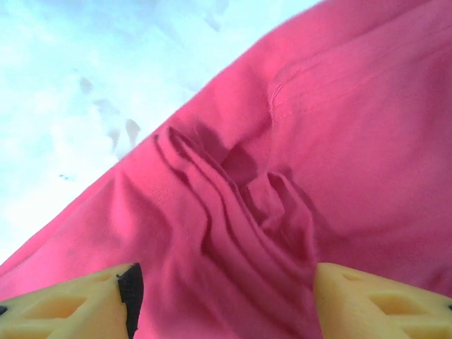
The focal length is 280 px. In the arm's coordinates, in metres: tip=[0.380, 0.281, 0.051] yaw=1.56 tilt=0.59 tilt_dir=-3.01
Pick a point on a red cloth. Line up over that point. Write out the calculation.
Red cloth: at (309, 157)
Going straight down, the gripper lands at: (233, 261)
Error right in the picture ≈ 0.035 m
Error up in the picture ≈ 0.047 m
Picture right, in the arm's axes = (cos(yaw), sin(yaw)) = (cos(1.56), sin(1.56)) = (0.011, 1.000)
Picture up, in the arm's axes = (-sin(yaw), cos(yaw)) = (-1.000, 0.011)
Move = error right · picture right + error up · picture up = 0.035 · (0.011, 1.000) + 0.047 · (-1.000, 0.011) = (-0.047, 0.036) m
Goal = tip + move = (0.380, 0.281) + (-0.047, 0.036) = (0.333, 0.317) m
Distance to move = √((-0.047)² + 0.036²) = 0.059 m
Lined up before moving (within 0.02 m)? 0.059 ≥ 0.02, so no
